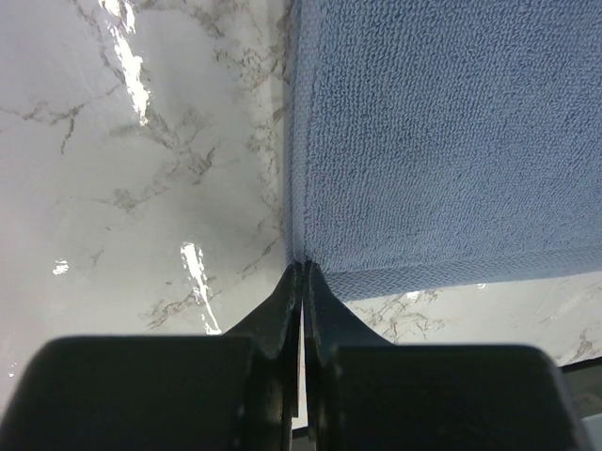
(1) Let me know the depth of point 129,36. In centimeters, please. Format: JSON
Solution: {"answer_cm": 9.2}
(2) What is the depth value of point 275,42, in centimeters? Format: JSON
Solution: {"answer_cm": 10.1}
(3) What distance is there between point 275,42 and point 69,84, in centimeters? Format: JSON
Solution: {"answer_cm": 5.6}
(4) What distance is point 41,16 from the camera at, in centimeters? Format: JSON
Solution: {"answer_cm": 8.6}
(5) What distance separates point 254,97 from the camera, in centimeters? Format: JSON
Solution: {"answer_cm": 10.9}
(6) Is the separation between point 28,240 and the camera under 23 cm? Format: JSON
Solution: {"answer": true}
